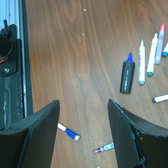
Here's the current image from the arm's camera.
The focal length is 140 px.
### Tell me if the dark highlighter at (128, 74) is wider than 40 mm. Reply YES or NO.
NO

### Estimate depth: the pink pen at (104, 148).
around 304 mm

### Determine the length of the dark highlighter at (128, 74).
around 100 mm

